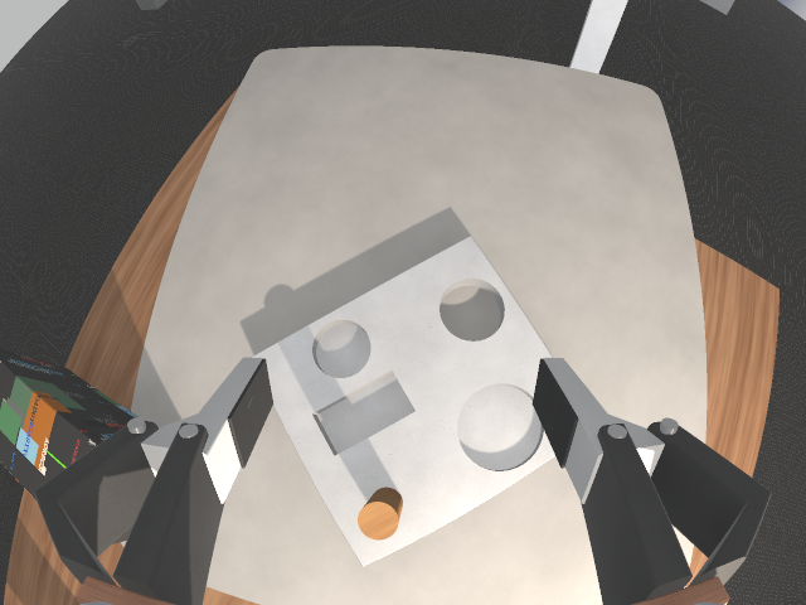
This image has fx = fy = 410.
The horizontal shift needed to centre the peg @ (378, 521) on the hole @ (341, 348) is 3.8 inches.
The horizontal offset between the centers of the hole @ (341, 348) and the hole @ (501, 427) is 4.2 inches.
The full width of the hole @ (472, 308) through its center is 1.6 inches.
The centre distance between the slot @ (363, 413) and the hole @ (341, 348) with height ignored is 1.6 inches.
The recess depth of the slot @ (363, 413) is 0.4 inches.
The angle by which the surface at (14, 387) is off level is 0 degrees.
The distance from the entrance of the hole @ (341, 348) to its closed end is 0.4 inches.
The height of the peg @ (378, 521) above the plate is 2.0 inches.
